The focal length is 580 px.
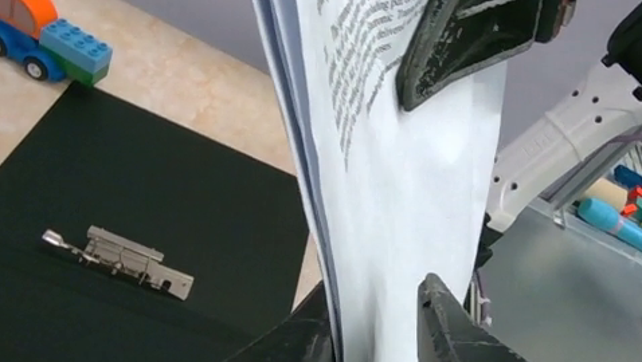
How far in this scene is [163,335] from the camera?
52.8 cm

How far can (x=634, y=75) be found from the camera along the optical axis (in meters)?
0.513

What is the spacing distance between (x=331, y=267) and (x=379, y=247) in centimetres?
4.2

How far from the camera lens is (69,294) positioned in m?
0.521

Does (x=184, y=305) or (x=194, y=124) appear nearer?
(x=184, y=305)

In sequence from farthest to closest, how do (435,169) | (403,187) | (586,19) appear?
(586,19)
(435,169)
(403,187)

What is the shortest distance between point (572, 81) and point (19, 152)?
715 millimetres

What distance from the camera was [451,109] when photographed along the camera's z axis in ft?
0.734

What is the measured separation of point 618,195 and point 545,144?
1.803ft

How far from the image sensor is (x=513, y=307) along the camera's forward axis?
745mm

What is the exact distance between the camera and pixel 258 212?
673mm

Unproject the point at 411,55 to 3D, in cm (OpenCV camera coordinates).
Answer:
(2.9, -4.0, 18.4)

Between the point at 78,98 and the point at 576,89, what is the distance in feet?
1.750

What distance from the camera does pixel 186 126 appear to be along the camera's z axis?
28.27 inches

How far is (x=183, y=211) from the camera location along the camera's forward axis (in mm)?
632

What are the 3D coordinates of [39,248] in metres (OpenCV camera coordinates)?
(-0.248, 0.061, 0.539)

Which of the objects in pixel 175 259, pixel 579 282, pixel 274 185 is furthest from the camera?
pixel 579 282

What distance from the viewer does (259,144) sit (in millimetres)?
755

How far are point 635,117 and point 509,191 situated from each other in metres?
0.137

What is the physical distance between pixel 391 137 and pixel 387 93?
0.048ft

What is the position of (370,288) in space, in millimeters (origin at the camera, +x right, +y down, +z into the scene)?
(12, 26, 139)

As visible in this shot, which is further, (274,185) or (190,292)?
(274,185)

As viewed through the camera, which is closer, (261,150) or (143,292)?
(143,292)
